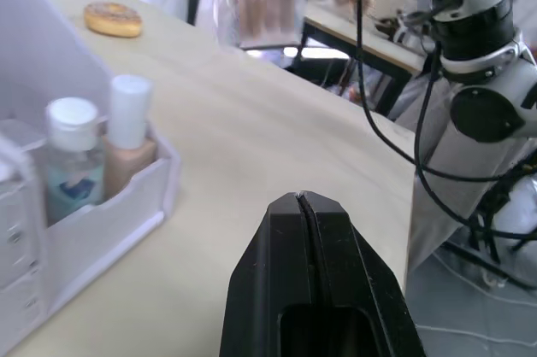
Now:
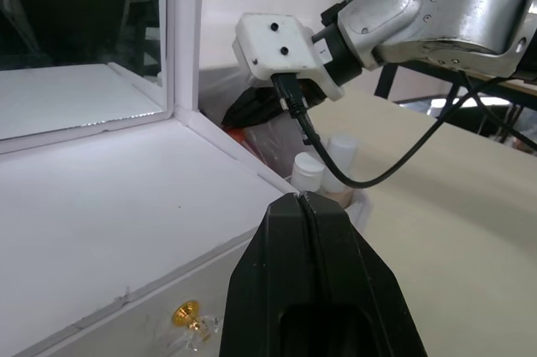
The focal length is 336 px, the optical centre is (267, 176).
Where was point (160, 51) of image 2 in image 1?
out of view
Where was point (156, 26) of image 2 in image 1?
out of view
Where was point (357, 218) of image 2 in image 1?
[165, 177]
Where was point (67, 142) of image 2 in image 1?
out of view
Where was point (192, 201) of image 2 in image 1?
out of view
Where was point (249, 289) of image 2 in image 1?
on the gripper
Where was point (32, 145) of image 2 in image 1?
out of view
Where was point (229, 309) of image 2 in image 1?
on the gripper
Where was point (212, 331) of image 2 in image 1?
out of view
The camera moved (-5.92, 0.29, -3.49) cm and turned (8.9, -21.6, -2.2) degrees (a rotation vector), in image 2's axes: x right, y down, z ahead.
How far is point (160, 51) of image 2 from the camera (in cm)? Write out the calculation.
Same point in image 1: out of view, so can't triangulate
Depth ~ 23.4 cm
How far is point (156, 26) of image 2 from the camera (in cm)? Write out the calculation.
Same point in image 1: out of view, so can't triangulate
Depth ~ 22.6 cm
